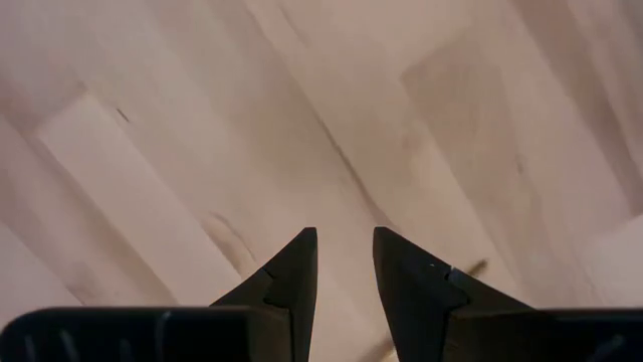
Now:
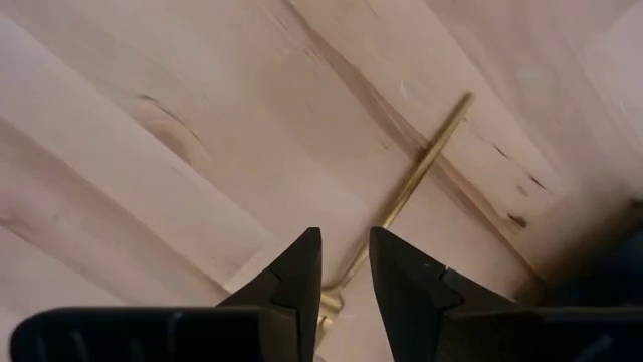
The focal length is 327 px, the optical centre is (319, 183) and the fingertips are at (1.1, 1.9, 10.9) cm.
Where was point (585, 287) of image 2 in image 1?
out of view
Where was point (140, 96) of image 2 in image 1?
[214, 214]
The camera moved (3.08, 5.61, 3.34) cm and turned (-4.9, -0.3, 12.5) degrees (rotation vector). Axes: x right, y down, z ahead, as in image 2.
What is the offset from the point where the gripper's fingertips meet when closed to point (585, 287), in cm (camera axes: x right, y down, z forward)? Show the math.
Match in image 1: out of view, so can't triangulate
Depth: about 19.7 cm
Right of the camera: about 16.3 cm
Down from the camera: about 6.4 cm
From the fingertips = (right, down, depth) - fingertips = (16.3, 6.4, 19.7) - (1.1, 1.9, 10.9) = (15.2, 4.5, 8.8) cm
Is that point where the fingertips would close? no
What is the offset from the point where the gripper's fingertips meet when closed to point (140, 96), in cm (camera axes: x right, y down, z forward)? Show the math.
Match in image 1: (214, 214)
Lens distortion: small
Corrected for the turn = (214, 214) rotated by (4.9, 0.3, -12.5) degrees = (223, 208)
Shift in y = 208 - 96 = 112 px
Pixels from centre = 208 - 183 = 25 px
Depth = (focal length * move down - pixels from centre * move ahead) / shift = (327 * 5.61 - 25 * 3.34) / 112 = (1834.47 - 83.5) / 112 = 1750.97 / 112 = 15.6 cm
Right of the camera = (x - centre x) * depth / focal length = (140 - 319) * 15.6 / 327 = -8.5 cm
Down from the camera = (y - centre y) * depth / focal length = (96 - 183) * 15.6 / 327 = -4.2 cm
From the fingertips = (right, down, depth) - fingertips = (-8.5, -4.2, 15.6) - (1.1, 1.9, 10.9) = (-9.6, -6.1, 4.7) cm
Is that point where the fingertips would close? no
